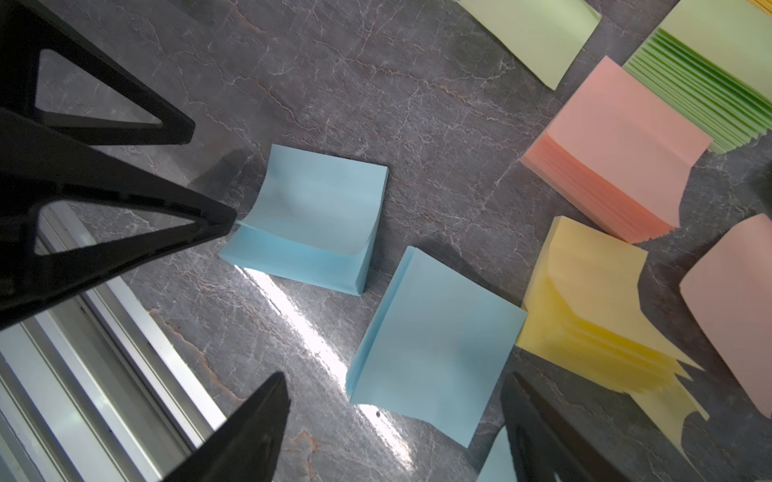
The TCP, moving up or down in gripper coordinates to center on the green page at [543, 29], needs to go 0.122 m up.
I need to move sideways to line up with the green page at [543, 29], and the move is 0.100 m right.
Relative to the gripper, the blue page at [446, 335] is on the right.
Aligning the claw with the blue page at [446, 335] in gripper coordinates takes 0.030 m right and 0.031 m down.
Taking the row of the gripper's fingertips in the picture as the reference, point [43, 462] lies below it.
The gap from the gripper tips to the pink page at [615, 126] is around 0.188 m.
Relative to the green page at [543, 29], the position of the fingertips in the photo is lower.
